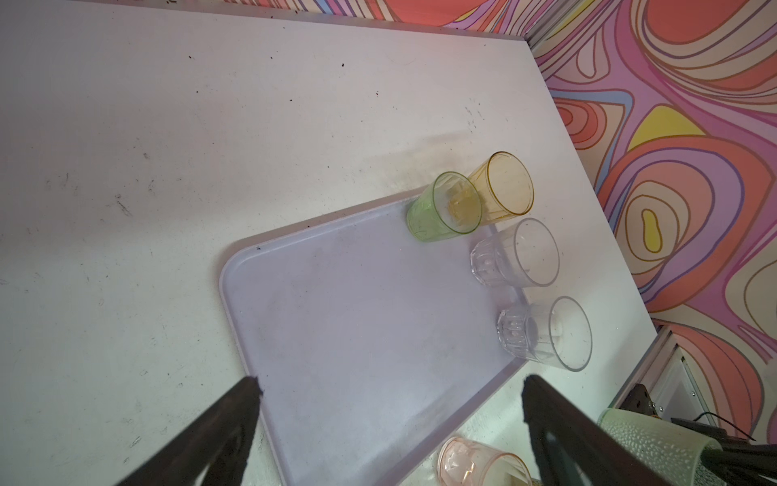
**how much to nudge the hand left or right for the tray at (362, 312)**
left by 0.029 m

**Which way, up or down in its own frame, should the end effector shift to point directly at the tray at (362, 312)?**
down

